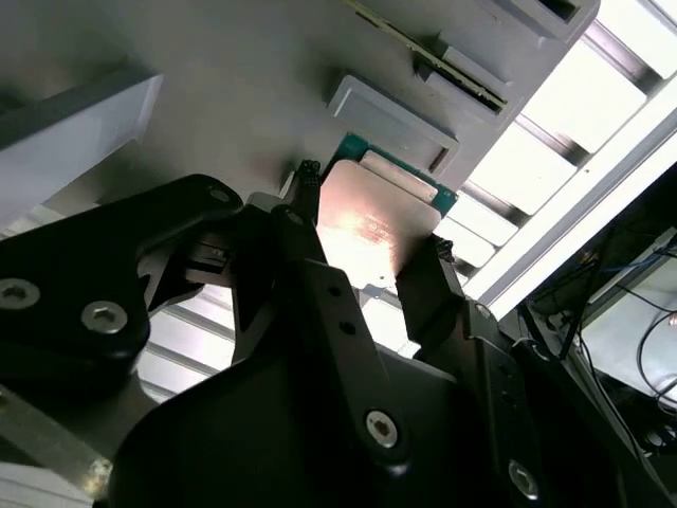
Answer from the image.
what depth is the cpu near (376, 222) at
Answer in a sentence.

The camera sees the cpu near (376, 222) at a depth of 14.4 cm.

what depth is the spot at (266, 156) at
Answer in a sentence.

The camera sees the spot at (266, 156) at a depth of 19.6 cm.

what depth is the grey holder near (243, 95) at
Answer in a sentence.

The camera sees the grey holder near (243, 95) at a depth of 18.1 cm.

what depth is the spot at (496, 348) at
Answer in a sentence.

The camera sees the spot at (496, 348) at a depth of 10.0 cm.

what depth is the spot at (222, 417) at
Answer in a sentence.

The camera sees the spot at (222, 417) at a depth of 6.1 cm.

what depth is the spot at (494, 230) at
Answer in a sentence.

The camera sees the spot at (494, 230) at a depth of 22.3 cm.

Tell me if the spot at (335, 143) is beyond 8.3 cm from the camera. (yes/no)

Yes

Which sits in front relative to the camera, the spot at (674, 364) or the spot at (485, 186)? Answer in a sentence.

Out of the spot at (674, 364) and the spot at (485, 186), closest to the camera is the spot at (485, 186).

